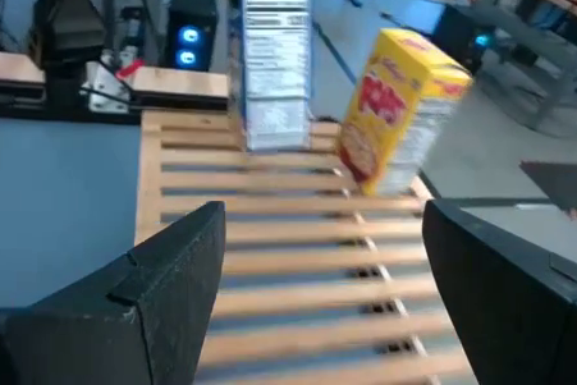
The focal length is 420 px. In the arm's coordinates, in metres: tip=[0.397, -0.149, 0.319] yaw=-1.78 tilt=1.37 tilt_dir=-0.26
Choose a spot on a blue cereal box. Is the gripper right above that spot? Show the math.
Blue cereal box: pixel (270, 24)
Where the gripper would land: below the image
Gap right in the image: about -0.027 m
Gap up in the image: about 0.179 m
Image right, in the arm's axes = (cos(yaw), sin(yaw)) = (cos(-1.78), sin(-1.78)) = (-0.208, -0.978)
Image up, in the arm's axes = (-sin(yaw), cos(yaw)) = (0.978, -0.208)
Move = gap right * image right + gap up * image up = -0.027 * (-0.208, -0.978) + 0.179 * (0.978, -0.208) = (0.181, -0.011) m
Goal = tip + move = (0.397, -0.149) + (0.181, -0.011) = (0.578, -0.160) m
Length of the move = sqrt(0.181^2 + (-0.011)^2) = 0.181 m
Lined up (within 0.02 m)? 0.181 >= 0.02, so no
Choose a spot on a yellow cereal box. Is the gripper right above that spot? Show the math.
Yellow cereal box: pixel (413, 86)
Where the gripper would land: below the image
Gap right in the image: about 0.084 m
Gap up in the image: about 0.200 m
Image right, in the arm's axes = (cos(yaw), sin(yaw)) = (cos(-1.78), sin(-1.78)) = (-0.208, -0.978)
Image up, in the arm's axes = (-sin(yaw), cos(yaw)) = (0.978, -0.208)
Move = gap right * image right + gap up * image up = 0.084 * (-0.208, -0.978) + 0.200 * (0.978, -0.208) = (0.178, -0.124) m
Goal = tip + move = (0.397, -0.149) + (0.178, -0.124) = (0.575, -0.273) m
Length of the move = sqrt(0.178^2 + (-0.124)^2) = 0.217 m
Lined up (within 0.02 m)? 0.217 >= 0.02, so no
